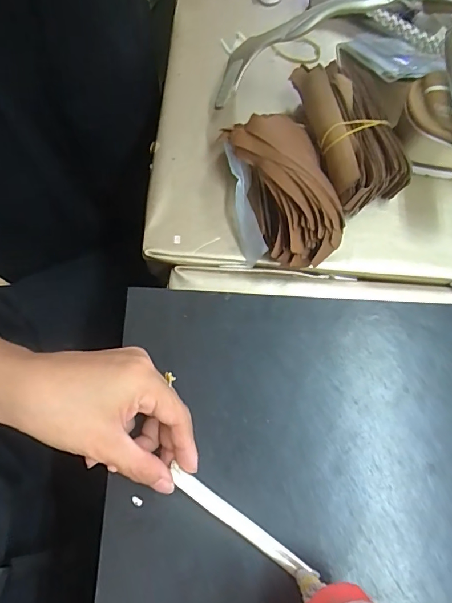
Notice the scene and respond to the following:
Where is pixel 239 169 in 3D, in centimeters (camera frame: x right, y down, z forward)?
(1.2, -11.5, 37.1)

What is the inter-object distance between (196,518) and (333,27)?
48.8 cm

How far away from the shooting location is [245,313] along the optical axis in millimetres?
337

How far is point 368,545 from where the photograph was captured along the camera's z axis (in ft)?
0.947

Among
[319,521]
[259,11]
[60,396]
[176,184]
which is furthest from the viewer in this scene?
[259,11]

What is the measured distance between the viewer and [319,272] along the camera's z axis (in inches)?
14.75

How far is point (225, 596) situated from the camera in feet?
0.922

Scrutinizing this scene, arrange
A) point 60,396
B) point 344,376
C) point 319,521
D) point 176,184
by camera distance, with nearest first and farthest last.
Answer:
point 60,396
point 319,521
point 344,376
point 176,184

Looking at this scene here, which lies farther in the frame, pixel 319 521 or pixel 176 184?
pixel 176 184

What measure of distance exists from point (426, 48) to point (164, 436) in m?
0.464

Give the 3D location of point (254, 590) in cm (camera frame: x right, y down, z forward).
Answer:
(1.9, 19.1, 28.2)

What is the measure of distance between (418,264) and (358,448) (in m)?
0.175

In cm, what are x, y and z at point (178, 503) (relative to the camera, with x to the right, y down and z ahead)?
(-3.3, 14.0, 29.7)

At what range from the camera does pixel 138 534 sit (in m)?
0.290

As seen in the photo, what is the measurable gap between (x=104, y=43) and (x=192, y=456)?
1.119 feet

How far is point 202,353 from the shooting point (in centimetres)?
32.8

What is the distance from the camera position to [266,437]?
309 mm

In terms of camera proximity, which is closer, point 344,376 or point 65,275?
point 344,376

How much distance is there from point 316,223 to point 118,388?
18.6 cm

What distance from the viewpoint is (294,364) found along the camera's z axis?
327 mm

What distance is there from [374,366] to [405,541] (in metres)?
0.120

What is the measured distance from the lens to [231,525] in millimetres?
285
